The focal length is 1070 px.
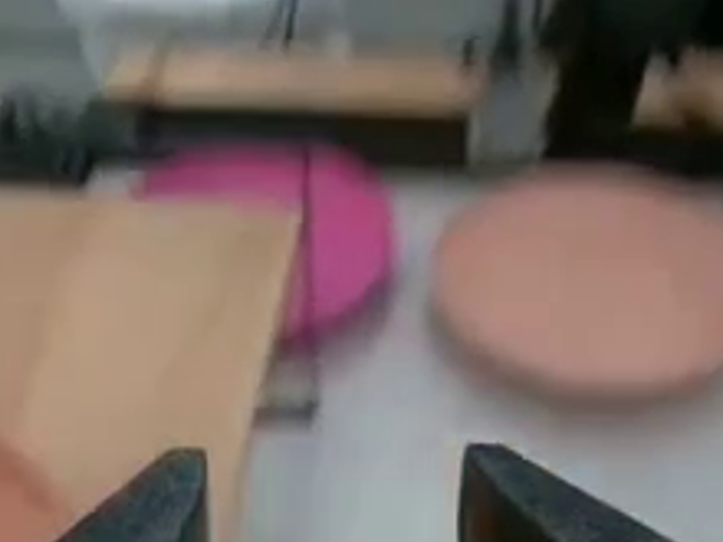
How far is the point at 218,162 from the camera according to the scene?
0.756 m

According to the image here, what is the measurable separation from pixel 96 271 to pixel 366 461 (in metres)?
0.188

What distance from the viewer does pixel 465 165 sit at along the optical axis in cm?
76.9

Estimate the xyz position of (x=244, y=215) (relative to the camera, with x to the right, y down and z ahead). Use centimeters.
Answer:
(-5.6, -2.6, 49.9)

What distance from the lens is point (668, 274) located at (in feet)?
2.232

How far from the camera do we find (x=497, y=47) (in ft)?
2.873

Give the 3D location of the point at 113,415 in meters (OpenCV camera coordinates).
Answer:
(-0.097, 0.056, 0.402)

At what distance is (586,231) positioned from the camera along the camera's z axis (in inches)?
27.81

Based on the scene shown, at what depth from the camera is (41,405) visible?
1.331 ft

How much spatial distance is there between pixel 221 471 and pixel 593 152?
18.69 inches

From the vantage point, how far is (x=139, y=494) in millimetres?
91

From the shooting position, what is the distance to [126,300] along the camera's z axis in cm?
45.3

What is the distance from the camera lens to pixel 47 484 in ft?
1.050

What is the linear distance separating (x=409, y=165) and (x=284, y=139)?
3.79 inches

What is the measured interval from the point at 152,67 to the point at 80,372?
0.515 metres

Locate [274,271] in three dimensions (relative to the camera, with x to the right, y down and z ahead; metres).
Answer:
(-0.040, 0.000, 0.469)
